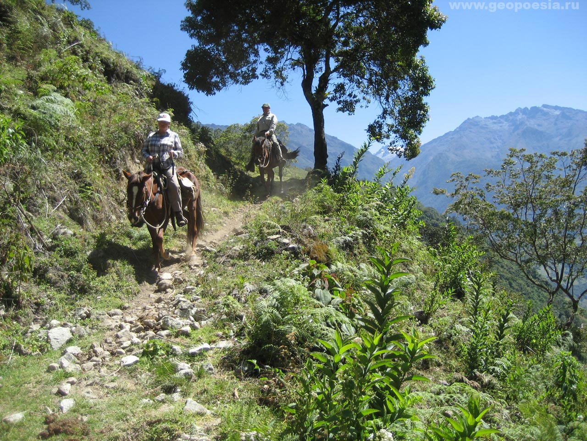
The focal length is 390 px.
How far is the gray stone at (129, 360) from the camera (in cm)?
444.5
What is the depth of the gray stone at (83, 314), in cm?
547.3
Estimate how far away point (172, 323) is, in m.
5.273
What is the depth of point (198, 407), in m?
3.611
